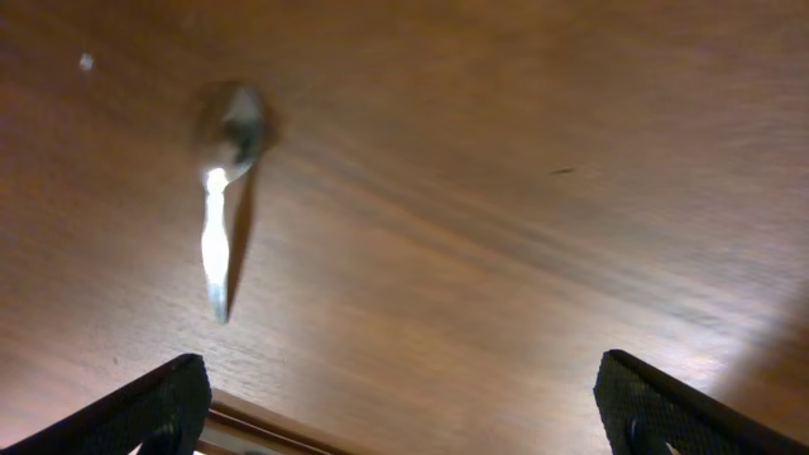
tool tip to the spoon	13.5 centimeters.
